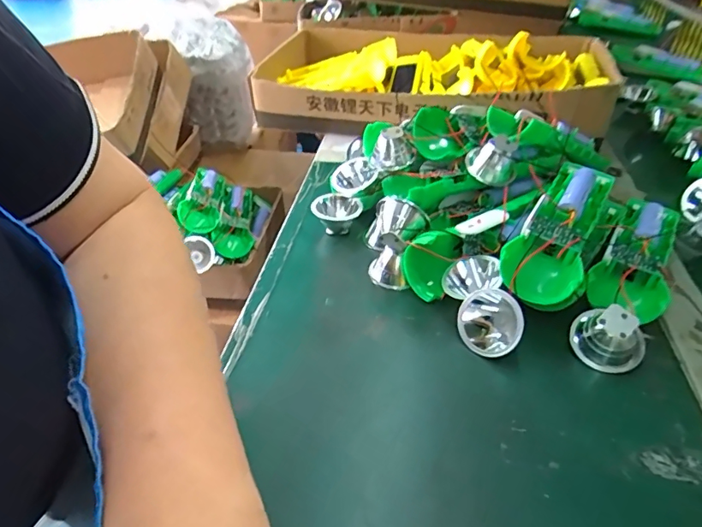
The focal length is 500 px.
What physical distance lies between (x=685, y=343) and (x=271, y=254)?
1.020 ft

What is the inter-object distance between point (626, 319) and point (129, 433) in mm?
282

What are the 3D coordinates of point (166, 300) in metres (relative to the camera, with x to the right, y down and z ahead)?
(-0.088, 0.018, 0.238)

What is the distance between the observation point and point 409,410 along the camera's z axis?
0.968 feet

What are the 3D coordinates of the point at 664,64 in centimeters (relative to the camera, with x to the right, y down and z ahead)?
(49.0, -31.1, 77.7)

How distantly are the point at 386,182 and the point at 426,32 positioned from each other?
415 mm

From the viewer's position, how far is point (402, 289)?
0.384 meters

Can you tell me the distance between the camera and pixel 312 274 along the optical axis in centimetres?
40.6

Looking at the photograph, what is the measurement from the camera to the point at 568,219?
352 millimetres

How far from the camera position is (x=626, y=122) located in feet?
2.298

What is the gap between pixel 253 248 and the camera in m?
0.649

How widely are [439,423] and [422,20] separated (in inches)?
25.57

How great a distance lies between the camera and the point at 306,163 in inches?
41.25

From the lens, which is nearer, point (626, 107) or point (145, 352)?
point (145, 352)

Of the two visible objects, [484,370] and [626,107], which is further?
[626,107]

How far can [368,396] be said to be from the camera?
304mm

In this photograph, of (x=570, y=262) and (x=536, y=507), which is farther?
(x=570, y=262)

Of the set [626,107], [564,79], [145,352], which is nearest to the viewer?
[145,352]

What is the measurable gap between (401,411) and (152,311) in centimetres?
15.2

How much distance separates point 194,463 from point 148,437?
0.062ft

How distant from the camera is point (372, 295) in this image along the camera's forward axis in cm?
38.6

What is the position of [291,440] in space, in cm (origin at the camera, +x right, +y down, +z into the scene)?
(-3.3, 9.8, 27.5)

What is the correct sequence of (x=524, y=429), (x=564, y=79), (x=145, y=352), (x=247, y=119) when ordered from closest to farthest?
(x=145, y=352) < (x=524, y=429) < (x=564, y=79) < (x=247, y=119)
